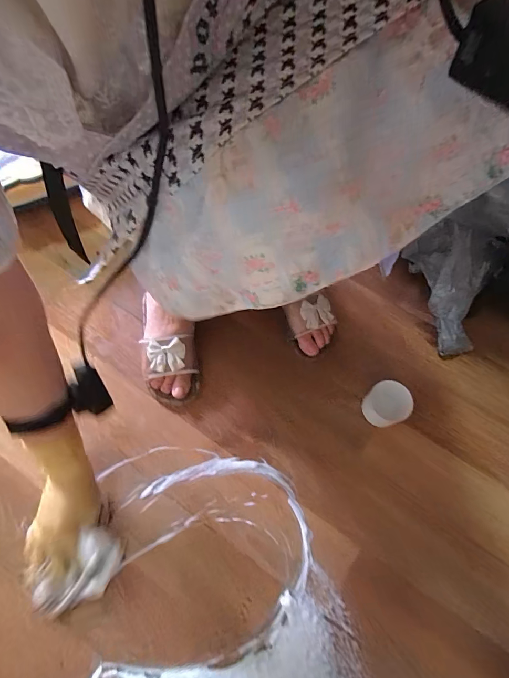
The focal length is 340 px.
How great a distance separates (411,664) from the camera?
0.39m

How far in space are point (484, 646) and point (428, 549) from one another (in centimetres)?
12.9

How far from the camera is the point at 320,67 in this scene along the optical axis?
0.22 m

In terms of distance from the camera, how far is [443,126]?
0.24 metres

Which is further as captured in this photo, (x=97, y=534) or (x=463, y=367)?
(x=463, y=367)

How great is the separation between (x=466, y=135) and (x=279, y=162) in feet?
0.45

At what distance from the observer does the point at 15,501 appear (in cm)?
47.5

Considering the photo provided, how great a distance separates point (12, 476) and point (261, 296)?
486 millimetres

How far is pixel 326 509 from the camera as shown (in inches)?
18.50

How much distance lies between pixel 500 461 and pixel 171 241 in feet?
1.90

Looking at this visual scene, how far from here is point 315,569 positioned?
1.412 feet

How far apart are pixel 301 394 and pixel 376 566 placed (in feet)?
0.89

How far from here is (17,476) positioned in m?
0.49

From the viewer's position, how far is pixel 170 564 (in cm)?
43.5

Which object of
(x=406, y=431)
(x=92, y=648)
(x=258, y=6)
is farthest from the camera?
(x=406, y=431)

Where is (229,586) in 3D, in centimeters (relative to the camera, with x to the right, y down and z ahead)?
(-3.3, 33.9, 42.6)

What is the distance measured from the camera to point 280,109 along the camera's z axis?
0.727 ft

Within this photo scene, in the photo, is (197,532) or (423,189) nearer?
(423,189)

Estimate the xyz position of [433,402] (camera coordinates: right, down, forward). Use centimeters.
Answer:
(30.1, 11.0, 54.9)

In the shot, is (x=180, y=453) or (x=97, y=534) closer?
(x=97, y=534)

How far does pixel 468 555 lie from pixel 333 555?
7.74 inches

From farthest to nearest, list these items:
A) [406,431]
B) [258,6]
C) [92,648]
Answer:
[406,431] → [92,648] → [258,6]

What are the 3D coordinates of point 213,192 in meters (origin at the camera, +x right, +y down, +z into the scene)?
(-0.025, -0.090, 0.226)
